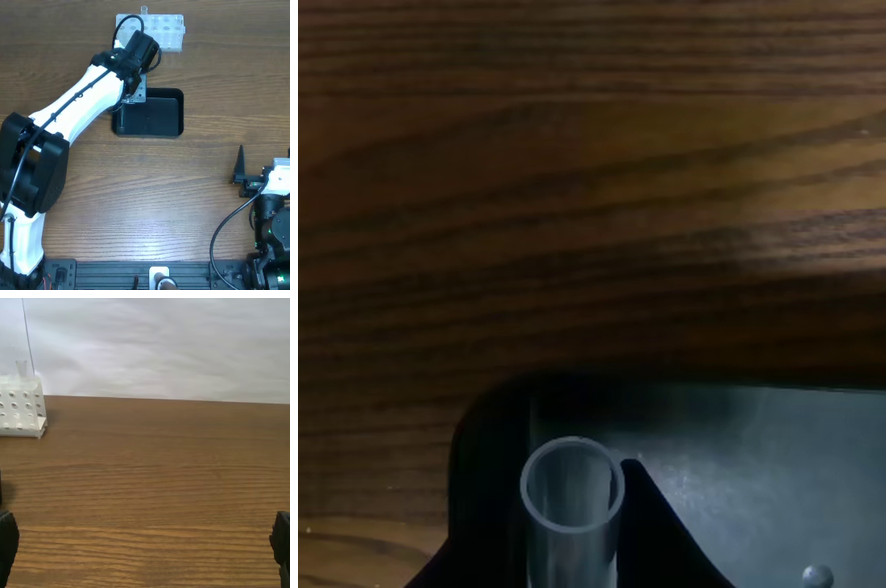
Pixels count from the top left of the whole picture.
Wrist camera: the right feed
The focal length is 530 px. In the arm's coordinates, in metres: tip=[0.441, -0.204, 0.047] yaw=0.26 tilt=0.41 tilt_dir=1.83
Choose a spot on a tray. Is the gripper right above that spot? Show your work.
Tray: at (876, 474)
Spot straight below the gripper: (584, 412)
Gap right in the image ~ 0.080 m
Gap up in the image ~ -0.015 m
Image right, in the arm's axes = (cos(yaw), sin(yaw)) = (cos(0.26), sin(0.26)) = (0.966, 0.257)
Image up, in the arm's axes = (-sin(yaw), cos(yaw)) = (-0.257, 0.966)
Move = gap right * image right + gap up * image up = 0.080 * (0.966, 0.257) + (-0.015) * (-0.257, 0.966) = (0.081, 0.006) m
Goal = tip + move = (0.441, -0.204) + (0.081, 0.006) = (0.522, -0.198) m
Length of the move = sqrt(0.081**2 + 0.006**2) = 0.081 m
Lined up (within 0.02 m)? 0.081 >= 0.02, so no
